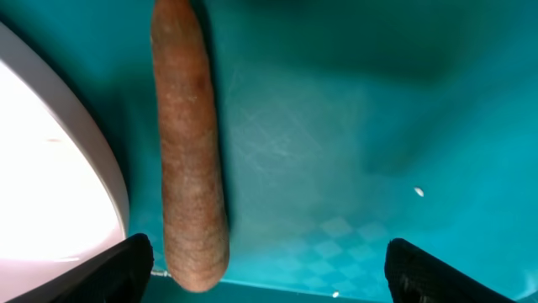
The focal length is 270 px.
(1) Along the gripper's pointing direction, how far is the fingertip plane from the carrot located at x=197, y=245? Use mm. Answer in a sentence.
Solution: The along-axis distance from the fingertips to the carrot located at x=197, y=245 works out to 10 mm.
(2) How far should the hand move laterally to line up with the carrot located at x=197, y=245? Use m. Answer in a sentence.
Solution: The side offset from the fingertips to the carrot located at x=197, y=245 works out to 0.028 m to the left.
